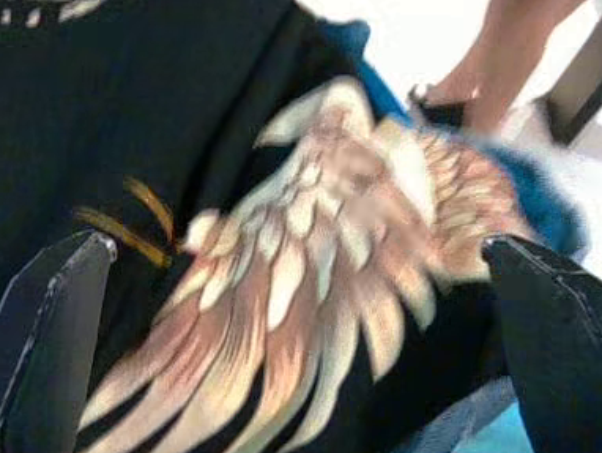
what is distance of the black garment seen at (139, 270) to the camera
Answer:
13.1 cm
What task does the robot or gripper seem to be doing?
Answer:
Handling clothes, perhaps picking up or folding them
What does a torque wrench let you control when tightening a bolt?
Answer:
How much turning force is applied
The spot at (46, 401) is how far from the camera?
Answer:
7.9 cm
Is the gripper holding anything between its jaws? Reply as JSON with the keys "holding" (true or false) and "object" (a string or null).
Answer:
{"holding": false, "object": null}
The spot at (167, 409): more than 20 cm from the lens or not? Yes or no?
Answer:
no
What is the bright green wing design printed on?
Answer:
The wing design is not bright green but cream and pinkish-brown, and it is on black fabric.
Could you estimate how far the spot at (552, 354) is from the camera?
Answer:
9.3 cm
